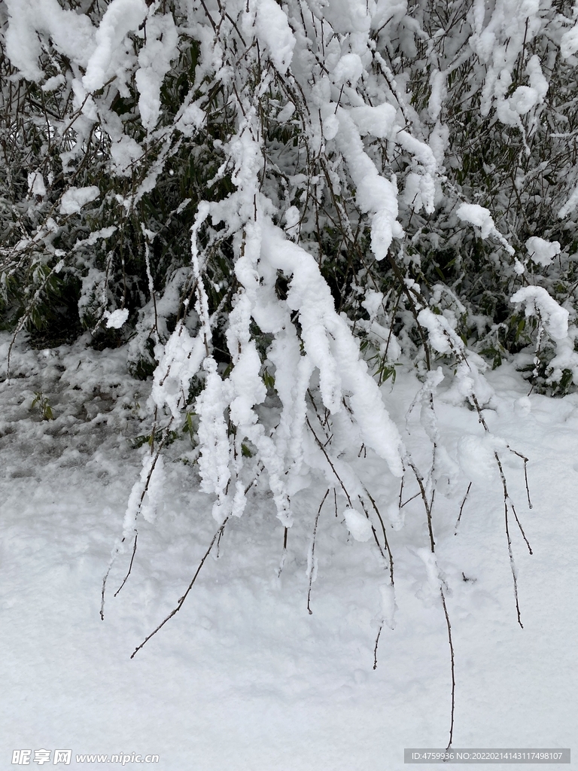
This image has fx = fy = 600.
camera depth of the clump of snow located at (155,65): 1.25 m
distance between the thin branch located at (453,670) and the clump of snow located at (155,65): 1.36 m
less depth (the thin branch located at (453,670) vs the surface at (107,509)): The thin branch located at (453,670)
the surface at (332,552) depth: 1.61 m
viewer distance to the surface at (111,451): 1.87 m
